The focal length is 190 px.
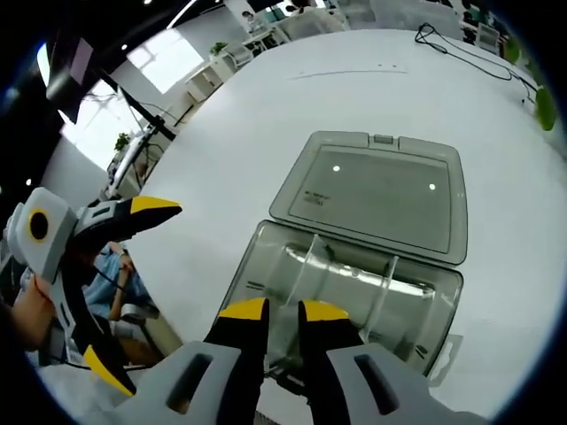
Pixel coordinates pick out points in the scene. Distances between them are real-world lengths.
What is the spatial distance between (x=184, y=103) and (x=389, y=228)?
5.297m

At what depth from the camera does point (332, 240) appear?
129 millimetres

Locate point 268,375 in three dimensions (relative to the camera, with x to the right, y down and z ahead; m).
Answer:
(-0.011, 0.112, 0.097)

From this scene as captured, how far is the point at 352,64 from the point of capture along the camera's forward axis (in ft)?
1.001

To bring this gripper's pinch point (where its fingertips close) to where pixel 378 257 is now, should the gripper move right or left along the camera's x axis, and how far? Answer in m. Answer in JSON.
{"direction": "right", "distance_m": 0.061}

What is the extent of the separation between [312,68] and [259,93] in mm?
153

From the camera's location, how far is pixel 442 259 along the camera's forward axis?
0.091 metres

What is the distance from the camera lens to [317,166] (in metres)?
0.178

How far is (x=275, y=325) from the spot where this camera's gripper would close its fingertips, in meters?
0.048

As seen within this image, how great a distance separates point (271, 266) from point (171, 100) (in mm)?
5176

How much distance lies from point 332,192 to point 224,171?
0.674 ft

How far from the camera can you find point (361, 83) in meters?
0.256

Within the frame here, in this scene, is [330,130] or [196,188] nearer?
[330,130]

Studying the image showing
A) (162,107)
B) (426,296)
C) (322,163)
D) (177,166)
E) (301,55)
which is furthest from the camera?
(162,107)

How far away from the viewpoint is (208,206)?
0.274m

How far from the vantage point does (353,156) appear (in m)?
0.167

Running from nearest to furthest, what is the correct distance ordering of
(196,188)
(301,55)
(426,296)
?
(426,296), (196,188), (301,55)

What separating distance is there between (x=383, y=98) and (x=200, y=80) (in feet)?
15.717

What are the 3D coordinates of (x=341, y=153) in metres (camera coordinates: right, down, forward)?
(0.057, -0.063, 0.174)

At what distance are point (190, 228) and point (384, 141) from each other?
0.948 feet

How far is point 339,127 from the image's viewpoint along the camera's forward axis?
225 mm

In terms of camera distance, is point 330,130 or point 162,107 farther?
point 162,107

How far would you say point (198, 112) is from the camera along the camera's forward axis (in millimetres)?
590

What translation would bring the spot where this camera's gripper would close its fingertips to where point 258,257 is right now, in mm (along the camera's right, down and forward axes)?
(-26, -28, 28)

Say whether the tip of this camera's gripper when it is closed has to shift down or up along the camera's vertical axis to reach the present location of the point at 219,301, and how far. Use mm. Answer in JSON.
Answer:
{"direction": "down", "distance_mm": 36}

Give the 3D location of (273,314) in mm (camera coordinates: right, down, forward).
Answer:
(-10, 91, 158)

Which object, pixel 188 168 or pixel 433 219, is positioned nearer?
pixel 433 219
